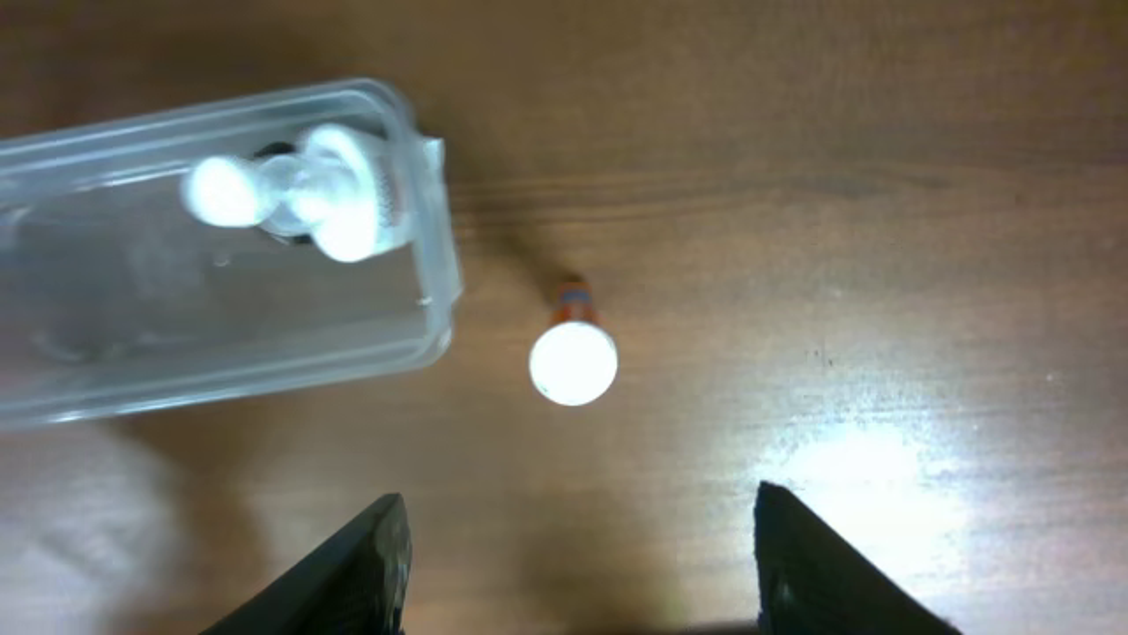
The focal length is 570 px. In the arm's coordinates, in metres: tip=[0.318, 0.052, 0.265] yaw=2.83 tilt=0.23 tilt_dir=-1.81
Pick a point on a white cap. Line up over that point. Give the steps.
White cap: at (573, 358)
Where the gripper would land: (566, 334)
Offset right in the image ≈ 0.003 m
Offset up in the image ≈ -0.010 m
Image right, in the arm's axes = (cos(yaw), sin(yaw)) = (cos(2.83), sin(2.83)) = (-0.952, 0.307)
Image up, in the arm's axes = (-sin(yaw), cos(yaw)) = (-0.307, -0.952)
Move = offset right · image right + offset up · image up = 0.003 · (-0.952, 0.307) + (-0.010) · (-0.307, -0.952) = (0.000, 0.010) m
Goal = tip + move = (0.318, 0.052) + (0.000, 0.010) = (0.318, 0.062) m
Distance to move = √(0.000² + 0.010²) = 0.010 m
Lined up before moving (within 0.02 m)? 0.010 < 0.02, so yes
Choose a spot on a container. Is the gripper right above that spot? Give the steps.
Container: at (170, 311)
Where the gripper would land: (566, 334)
Offset right in the image ≈ -0.263 m
Offset up in the image ≈ -0.019 m, ignoring height (the point only appears above the landing spot because of the viewpoint)
Image right, in the arm's axes = (cos(yaw), sin(yaw)) = (cos(2.83), sin(2.83)) = (-0.952, 0.307)
Image up, in the arm's axes = (-sin(yaw), cos(yaw)) = (-0.307, -0.952)
Move = offset right · image right + offset up · image up = -0.263 · (-0.952, 0.307) + (-0.019) · (-0.307, -0.952) = (0.256, -0.063) m
Goal = tip + move = (0.318, 0.052) + (0.256, -0.063) = (0.574, -0.011) m
Distance to move = √(0.256² + (-0.063)²) = 0.264 m
Lined up (within 0.02 m)? 0.264 ≥ 0.02, so no
